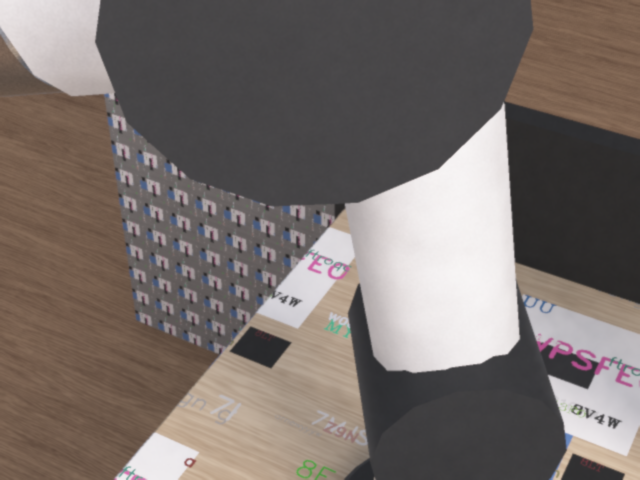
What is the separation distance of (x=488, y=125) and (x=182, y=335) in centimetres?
151.5

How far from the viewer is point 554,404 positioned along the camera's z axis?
1.669ft

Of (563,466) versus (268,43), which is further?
(563,466)

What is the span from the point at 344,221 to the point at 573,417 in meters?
0.257

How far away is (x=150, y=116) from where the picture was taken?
24.3 cm

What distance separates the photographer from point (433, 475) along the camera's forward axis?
522 mm

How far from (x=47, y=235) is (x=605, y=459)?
1.587 meters

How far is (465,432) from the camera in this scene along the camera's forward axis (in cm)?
50.3

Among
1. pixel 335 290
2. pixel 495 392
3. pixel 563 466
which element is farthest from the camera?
pixel 335 290

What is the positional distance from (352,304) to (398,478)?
3.97 inches

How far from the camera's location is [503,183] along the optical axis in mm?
454

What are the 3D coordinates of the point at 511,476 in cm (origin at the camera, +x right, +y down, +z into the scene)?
(9.2, 11.3, 52.7)

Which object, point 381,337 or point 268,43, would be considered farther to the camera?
point 381,337

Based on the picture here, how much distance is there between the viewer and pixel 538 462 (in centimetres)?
52.2

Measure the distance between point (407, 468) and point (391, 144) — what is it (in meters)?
0.295

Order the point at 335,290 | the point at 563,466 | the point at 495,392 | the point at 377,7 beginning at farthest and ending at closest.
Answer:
the point at 335,290, the point at 563,466, the point at 495,392, the point at 377,7

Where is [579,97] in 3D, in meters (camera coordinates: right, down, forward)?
(0.592, -0.325, 2.508)

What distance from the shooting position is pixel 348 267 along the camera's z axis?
85.4 centimetres

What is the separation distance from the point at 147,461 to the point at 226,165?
490 mm

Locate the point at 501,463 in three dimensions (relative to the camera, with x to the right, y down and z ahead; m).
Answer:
(0.086, 0.106, 0.520)

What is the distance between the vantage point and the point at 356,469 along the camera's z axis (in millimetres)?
661

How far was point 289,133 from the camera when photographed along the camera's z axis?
24.9 cm
